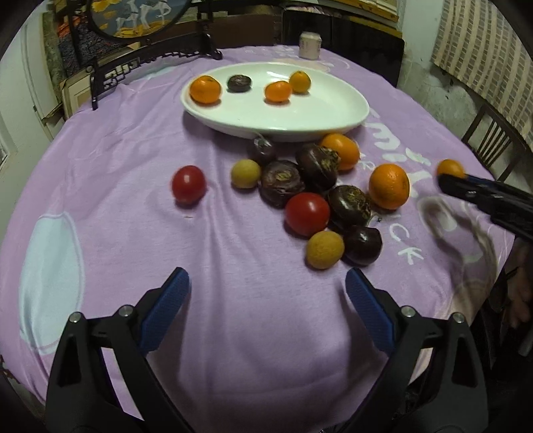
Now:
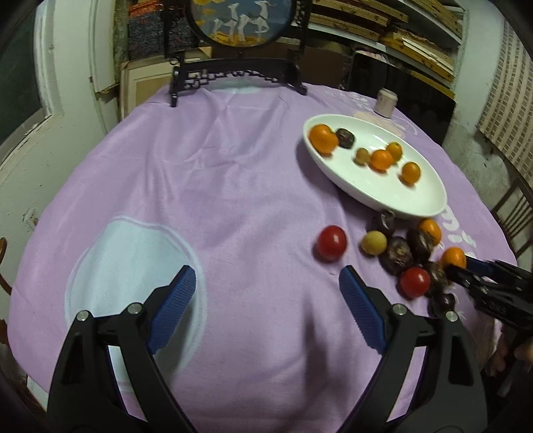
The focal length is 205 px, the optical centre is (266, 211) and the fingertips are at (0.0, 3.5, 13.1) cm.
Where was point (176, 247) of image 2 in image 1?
[66, 226]
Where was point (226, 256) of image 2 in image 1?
[95, 221]
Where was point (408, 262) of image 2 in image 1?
[294, 188]
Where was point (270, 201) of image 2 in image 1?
[144, 162]
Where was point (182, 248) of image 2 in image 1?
[69, 224]
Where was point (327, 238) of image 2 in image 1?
[178, 180]
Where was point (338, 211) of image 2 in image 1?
[209, 151]
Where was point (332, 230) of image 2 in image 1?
[184, 170]
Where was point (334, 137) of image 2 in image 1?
[217, 84]
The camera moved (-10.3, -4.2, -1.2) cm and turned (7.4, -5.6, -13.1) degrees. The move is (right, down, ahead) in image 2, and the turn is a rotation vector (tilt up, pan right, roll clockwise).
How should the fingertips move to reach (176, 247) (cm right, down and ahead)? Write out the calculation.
Match in image 1: (66, 226)
Lens distortion: too large to triangulate
Depth by eye ≈ 15.9 cm
Right of the camera ≈ -7.6 cm
Down from the camera ≈ 3.1 cm
From the fingertips = (right, down, depth) - fingertips = (-7.6, 3.1, 15.9) - (0.0, 3.5, 13.1) = (-7.6, -0.4, 2.8) cm
Between the fingers? no
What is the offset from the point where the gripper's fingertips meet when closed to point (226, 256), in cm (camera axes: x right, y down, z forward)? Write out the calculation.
Match in image 1: (95, 221)
Lens distortion: too large to triangulate
Depth by eye ≈ 16.3 cm
Right of the camera ≈ -3.3 cm
Down from the camera ≈ 3.7 cm
From the fingertips = (right, down, depth) - fingertips = (-3.3, 3.7, 16.3) - (0.0, 3.5, 13.1) = (-3.3, 0.2, 3.2) cm
Between the fingers? no
